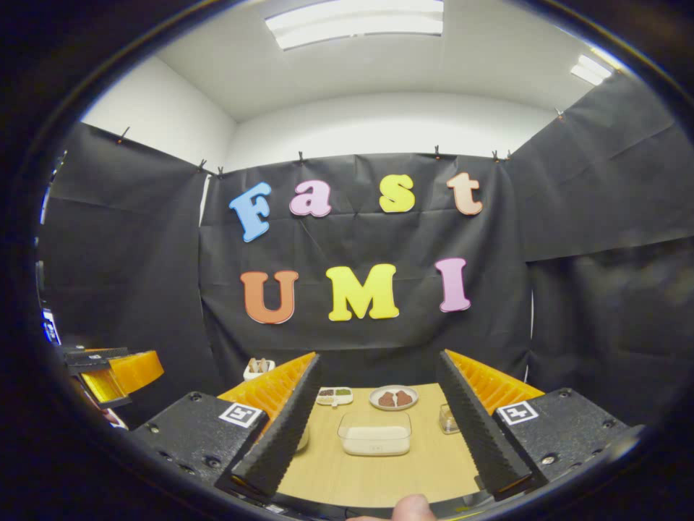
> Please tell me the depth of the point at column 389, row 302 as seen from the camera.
Depth: 46.3 in.
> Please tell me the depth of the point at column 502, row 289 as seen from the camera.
Depth: 42.3 in.
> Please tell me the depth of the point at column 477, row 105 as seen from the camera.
Depth: 59.2 in.
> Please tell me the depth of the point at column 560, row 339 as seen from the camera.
Depth: 28.3 in.
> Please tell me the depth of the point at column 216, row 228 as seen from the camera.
Depth: 45.1 in.
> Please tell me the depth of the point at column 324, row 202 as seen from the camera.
Depth: 51.0 in.
